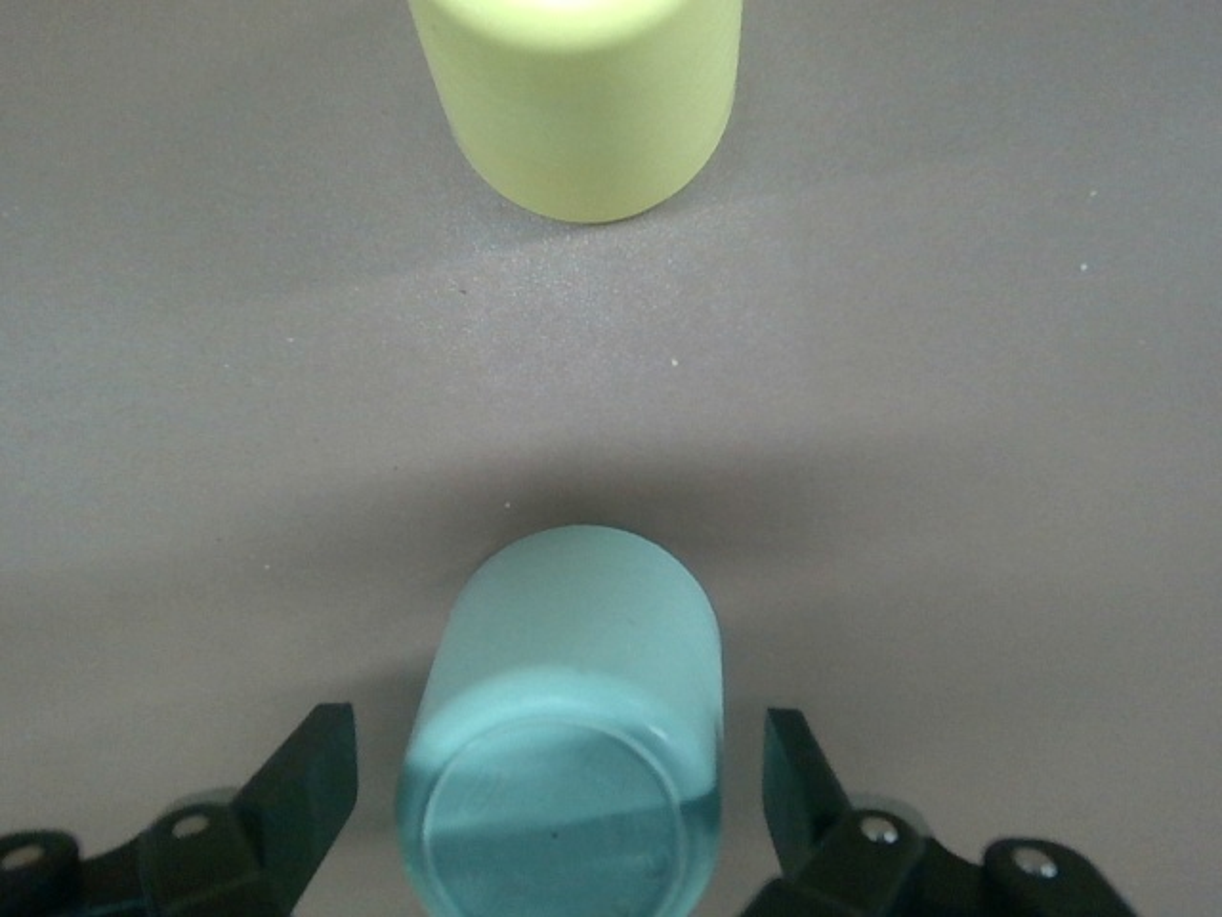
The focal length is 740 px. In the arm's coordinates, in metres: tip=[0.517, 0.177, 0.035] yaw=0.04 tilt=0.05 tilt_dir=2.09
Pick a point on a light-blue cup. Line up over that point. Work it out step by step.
Light-blue cup: pixel (562, 782)
Spot straight below the gripper: (567, 730)
Error right in the image ≈ 0.003 m
Error up in the image ≈ 0.011 m (measured parallel to the ground, though from here the point appears below the landing spot)
Image right, in the arm's axes = (cos(yaw), sin(yaw)) = (cos(0.04), sin(0.04)) = (0.999, 0.040)
Image up, in the arm's axes = (-sin(yaw), cos(yaw)) = (-0.040, 0.999)
Move = error right · image right + error up · image up = 0.003 · (0.999, 0.040) + 0.011 · (-0.040, 0.999) = (0.003, 0.011) m
Target = tip + move = (0.517, 0.177) + (0.003, 0.011) = (0.520, 0.188) m
Distance to move = √(0.003² + 0.011²) = 0.011 m
Lined up before moving (within 0.02 m)? 0.011 < 0.02, so yes
